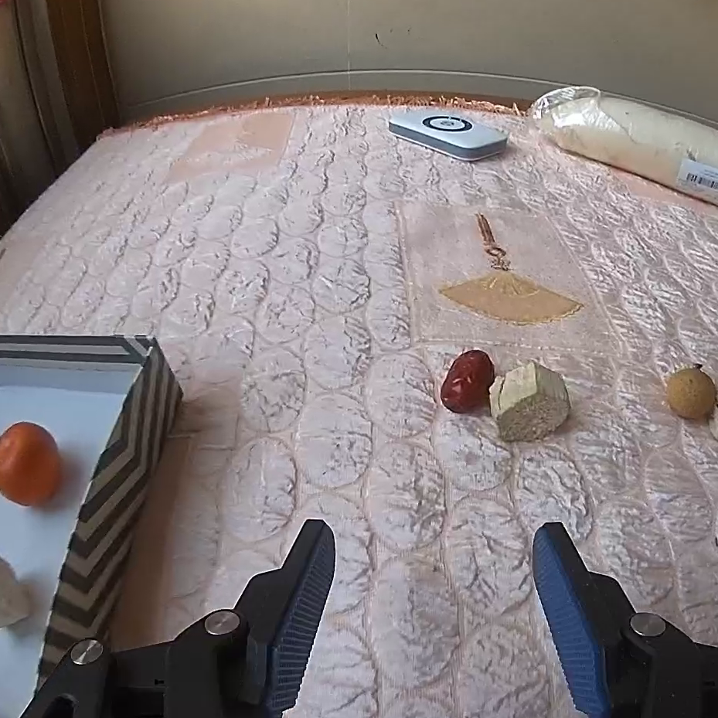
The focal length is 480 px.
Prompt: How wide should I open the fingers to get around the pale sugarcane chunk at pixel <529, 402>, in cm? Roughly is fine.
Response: approx. 3 centimetres

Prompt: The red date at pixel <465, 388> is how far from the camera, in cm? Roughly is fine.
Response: approx. 19 centimetres

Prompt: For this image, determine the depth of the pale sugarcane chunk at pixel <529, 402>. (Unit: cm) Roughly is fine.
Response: approx. 17 centimetres

